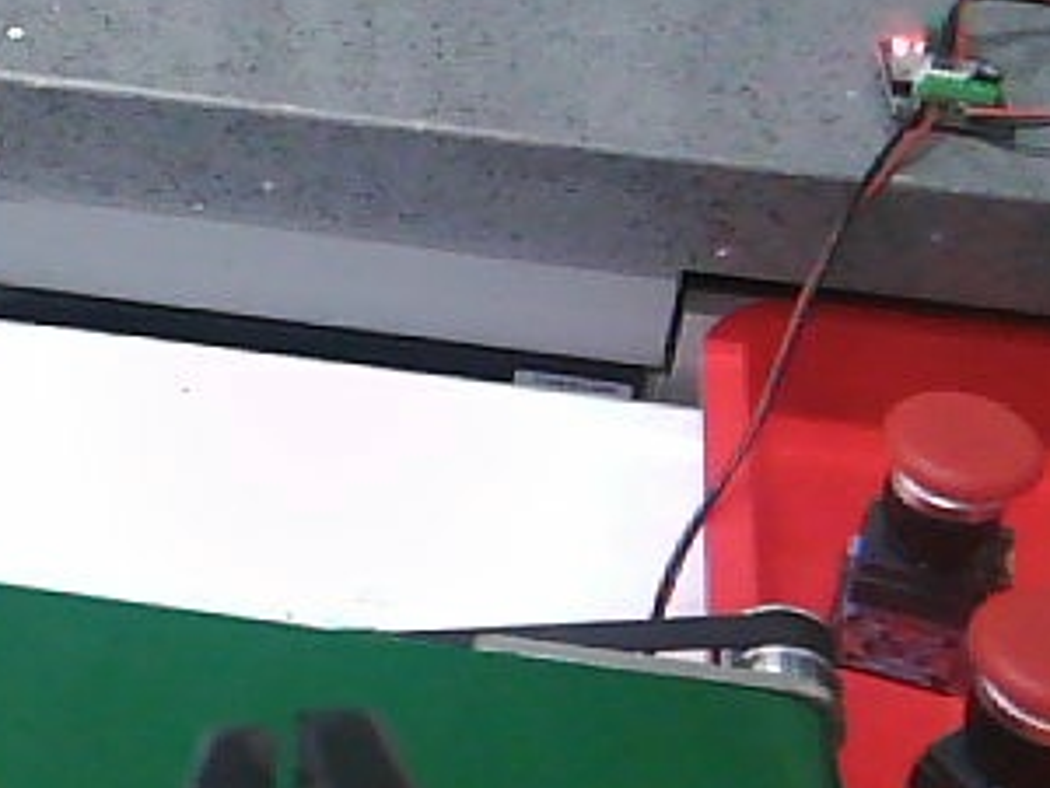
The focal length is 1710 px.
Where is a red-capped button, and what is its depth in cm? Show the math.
Pixel: (967, 453)
Opposite edges: (890, 455), (1041, 455)
Size in pixels = 1041 - 890 = 151 px
Real size: about 3.5 cm
Depth = focal length * real size / size in pixels = 1710 * 3.5 / 151 = 39.6 cm
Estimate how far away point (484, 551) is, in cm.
50.0
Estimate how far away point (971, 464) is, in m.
0.415
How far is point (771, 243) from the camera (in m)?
0.502
